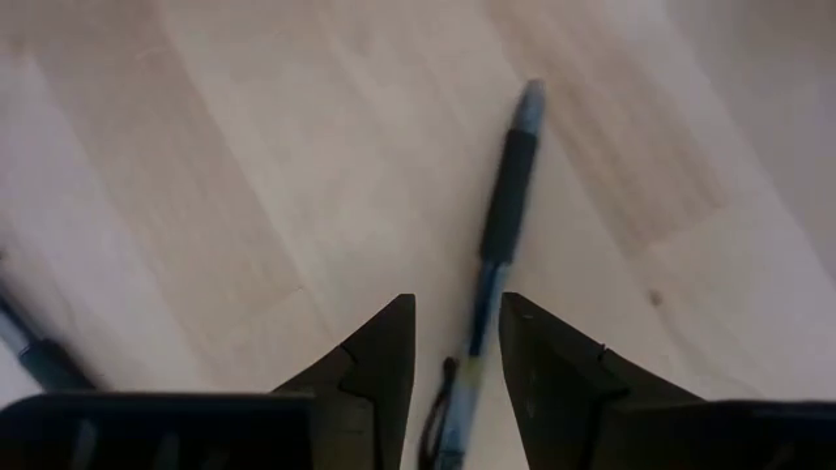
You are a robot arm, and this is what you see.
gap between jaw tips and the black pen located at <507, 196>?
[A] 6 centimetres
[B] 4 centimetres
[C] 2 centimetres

[B] 4 centimetres

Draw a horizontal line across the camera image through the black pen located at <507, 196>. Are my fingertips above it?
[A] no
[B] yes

[A] no

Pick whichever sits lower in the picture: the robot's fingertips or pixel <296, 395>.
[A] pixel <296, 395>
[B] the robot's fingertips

[A] pixel <296, 395>

